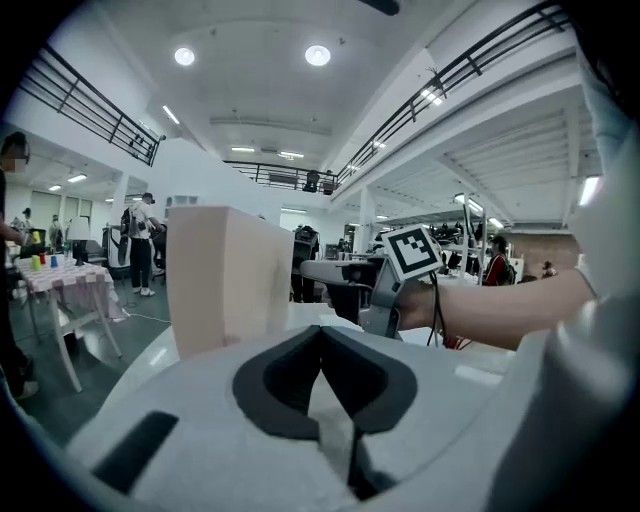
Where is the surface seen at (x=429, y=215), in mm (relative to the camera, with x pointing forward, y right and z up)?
(1728, 1466, 475)

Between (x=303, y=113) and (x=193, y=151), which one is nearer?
(x=193, y=151)

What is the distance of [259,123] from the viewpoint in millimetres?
4919

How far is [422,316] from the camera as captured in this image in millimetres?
169

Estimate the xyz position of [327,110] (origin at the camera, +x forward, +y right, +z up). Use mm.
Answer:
(4236, 287, 5038)

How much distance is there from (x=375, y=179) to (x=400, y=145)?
2.805ft

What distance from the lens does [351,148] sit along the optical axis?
5167mm

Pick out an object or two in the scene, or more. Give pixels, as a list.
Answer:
- pink box (225, 276)

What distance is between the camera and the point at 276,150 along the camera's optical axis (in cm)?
682.7

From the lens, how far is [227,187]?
312.0 cm

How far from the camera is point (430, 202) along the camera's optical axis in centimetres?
382.0

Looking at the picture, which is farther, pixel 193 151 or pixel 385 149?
pixel 193 151

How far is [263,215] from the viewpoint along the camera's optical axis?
3465 mm

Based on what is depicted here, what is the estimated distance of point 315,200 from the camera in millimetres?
5261

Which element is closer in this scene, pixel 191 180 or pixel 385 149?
pixel 385 149

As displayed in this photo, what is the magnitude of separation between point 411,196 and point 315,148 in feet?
17.717

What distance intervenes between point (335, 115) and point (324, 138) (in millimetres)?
1528

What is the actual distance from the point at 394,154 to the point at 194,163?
439.6 centimetres
